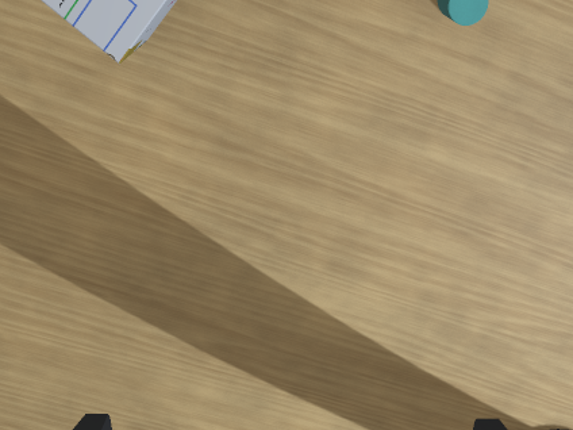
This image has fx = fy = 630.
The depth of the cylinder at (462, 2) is 356 millimeters.
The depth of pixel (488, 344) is 488 millimeters.
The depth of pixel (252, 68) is 403 millimeters.
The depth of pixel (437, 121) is 415 millimeters.
